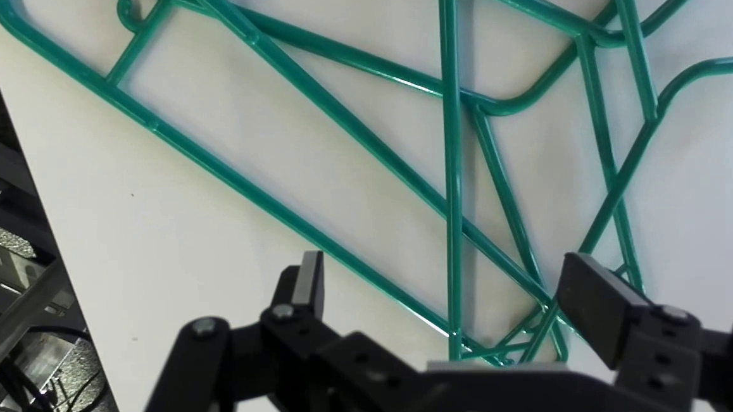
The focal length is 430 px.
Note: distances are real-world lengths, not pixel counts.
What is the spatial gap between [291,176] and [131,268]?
0.353 feet

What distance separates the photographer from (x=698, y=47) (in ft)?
0.82

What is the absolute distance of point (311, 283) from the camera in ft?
0.42

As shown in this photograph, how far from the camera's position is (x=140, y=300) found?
0.836 ft

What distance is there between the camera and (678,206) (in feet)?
0.95

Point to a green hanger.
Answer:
(452,176)

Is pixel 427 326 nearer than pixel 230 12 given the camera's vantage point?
No

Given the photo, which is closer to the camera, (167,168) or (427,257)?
(167,168)

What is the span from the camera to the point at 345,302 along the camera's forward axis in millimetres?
281

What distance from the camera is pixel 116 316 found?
0.26 m

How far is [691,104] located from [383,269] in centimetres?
20.8

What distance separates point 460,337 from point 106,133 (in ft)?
0.80

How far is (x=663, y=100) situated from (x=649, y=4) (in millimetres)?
52

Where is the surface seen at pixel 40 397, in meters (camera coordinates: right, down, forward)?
(-0.515, 0.303, 0.665)

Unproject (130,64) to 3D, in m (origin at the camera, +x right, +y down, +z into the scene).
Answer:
(-0.113, -0.068, 0.205)

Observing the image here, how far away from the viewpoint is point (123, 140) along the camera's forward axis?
21.9 centimetres

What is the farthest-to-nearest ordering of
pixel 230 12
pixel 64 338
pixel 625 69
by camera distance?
pixel 64 338 > pixel 625 69 > pixel 230 12

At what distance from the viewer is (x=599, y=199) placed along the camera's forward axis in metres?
0.28
